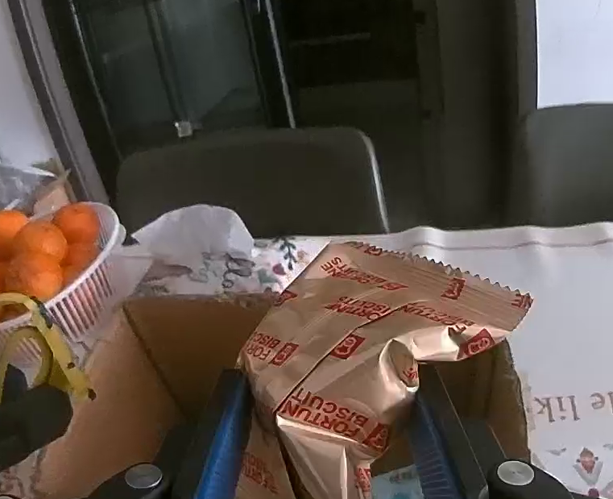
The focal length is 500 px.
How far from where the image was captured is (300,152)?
598 millimetres

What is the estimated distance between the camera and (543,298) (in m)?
0.45

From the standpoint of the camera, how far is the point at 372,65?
304.5 cm

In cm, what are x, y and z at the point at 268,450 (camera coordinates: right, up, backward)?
(-0.9, -4.6, -10.8)

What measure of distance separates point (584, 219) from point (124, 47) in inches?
57.66

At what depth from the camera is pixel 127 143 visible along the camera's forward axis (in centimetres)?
168.9

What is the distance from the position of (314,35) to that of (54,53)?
193.5 cm

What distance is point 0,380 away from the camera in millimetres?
145

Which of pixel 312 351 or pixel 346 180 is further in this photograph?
pixel 346 180

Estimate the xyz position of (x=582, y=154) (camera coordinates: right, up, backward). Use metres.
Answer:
(0.351, 0.122, -0.556)

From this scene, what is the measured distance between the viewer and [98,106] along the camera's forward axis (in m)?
1.59

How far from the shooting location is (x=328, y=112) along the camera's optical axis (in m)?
2.89

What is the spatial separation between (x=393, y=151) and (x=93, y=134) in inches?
55.88

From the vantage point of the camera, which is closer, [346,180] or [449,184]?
[346,180]

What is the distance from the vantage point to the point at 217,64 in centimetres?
145.9

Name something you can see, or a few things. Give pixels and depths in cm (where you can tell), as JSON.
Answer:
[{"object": "looped toy", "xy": [14, 335]}, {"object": "crinkled gold Fortune Biscuit packet", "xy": [359, 383], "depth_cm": 10.1}]

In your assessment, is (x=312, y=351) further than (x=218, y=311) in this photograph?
No
